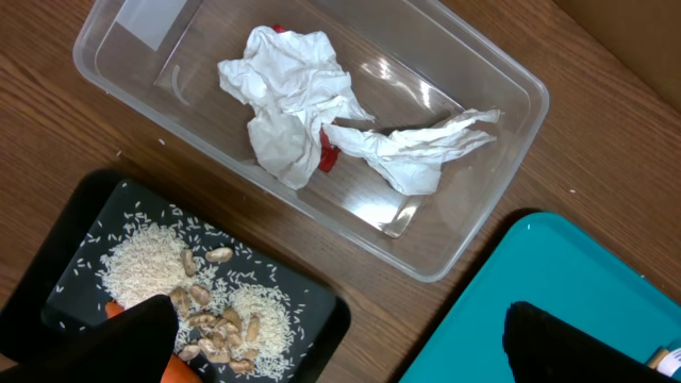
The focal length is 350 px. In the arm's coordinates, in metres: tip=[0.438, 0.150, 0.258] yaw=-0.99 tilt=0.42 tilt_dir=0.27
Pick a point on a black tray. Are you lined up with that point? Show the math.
Black tray: pixel (67, 294)
Where the gripper would land: (307, 214)
Gap right in the picture ~ -0.229 m
Gap up in the picture ~ -0.079 m
Picture right, in the arm's axes = (cos(yaw), sin(yaw)) = (cos(-0.99), sin(-0.99)) = (0.549, -0.836)
Picture up, in the arm's axes = (-sin(yaw), cos(yaw)) = (0.836, 0.549)
Move = gap right * picture right + gap up * picture up = -0.229 * (0.549, -0.836) + (-0.079) * (0.836, 0.549) = (-0.192, 0.148) m
Target = tip + move = (0.438, 0.150) + (-0.192, 0.148) = (0.246, 0.298) m
Distance to move = sqrt((-0.192)**2 + 0.148**2) = 0.242 m
Lined up (within 0.02 m)? 0.242 >= 0.02, so no
